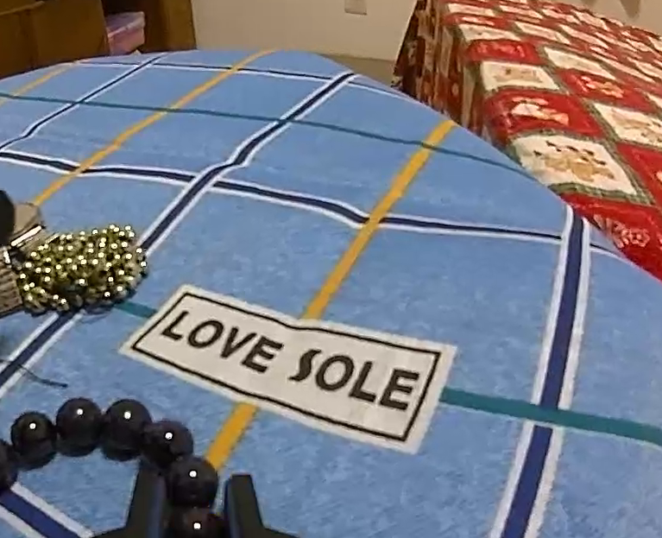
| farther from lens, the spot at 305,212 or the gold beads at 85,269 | The spot at 305,212 |
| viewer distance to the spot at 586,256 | 169 mm |
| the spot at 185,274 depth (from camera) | 188 mm |
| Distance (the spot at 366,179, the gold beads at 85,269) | 126 mm |
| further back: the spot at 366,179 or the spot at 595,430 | The spot at 366,179 |
